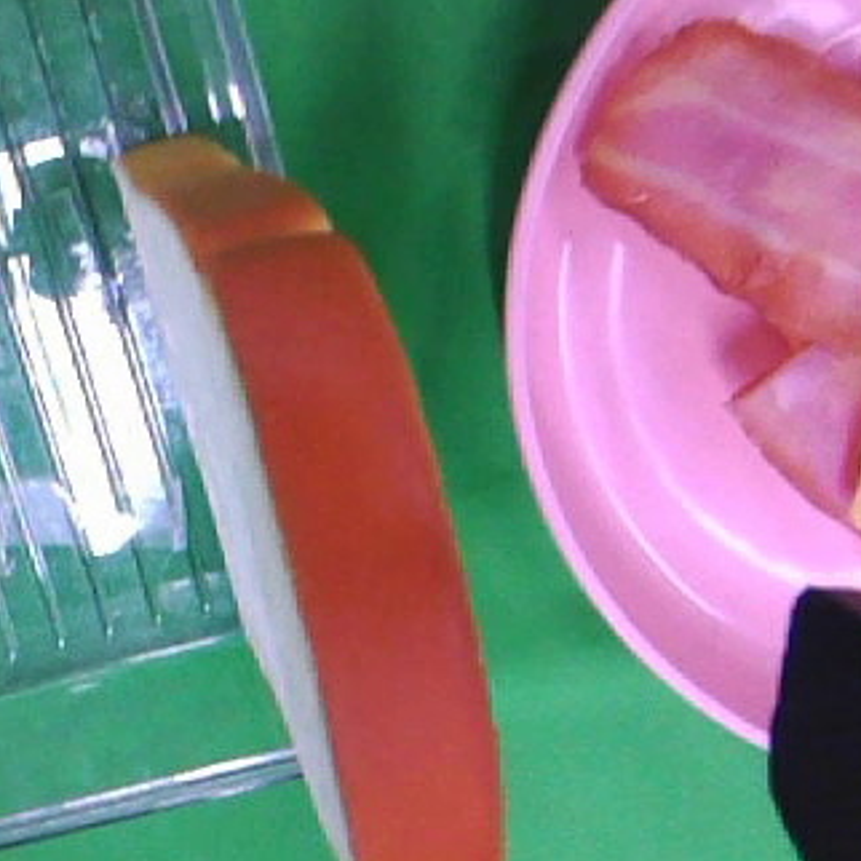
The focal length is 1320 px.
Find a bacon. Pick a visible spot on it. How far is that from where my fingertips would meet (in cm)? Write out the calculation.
Where the fingertips would meet: at (248, 689), depth: about 12.1 cm
Bacon: at (755, 159), depth: about 24.7 cm
Ahead = object depth - fingertip depth = 24.7 - 12.1 = 12.6 cm
Right of the fingertips: about 9.4 cm
Down from the fingertips: about -6.6 cm
Straight-line distance = sqrt(ahead^2 + right^2 + down^2) = sqrt(12.6^2 + 9.4^2 + (-6.6)^2) = 17.0 cm
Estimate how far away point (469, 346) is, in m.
0.278
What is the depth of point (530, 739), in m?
0.297
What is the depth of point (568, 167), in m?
0.252
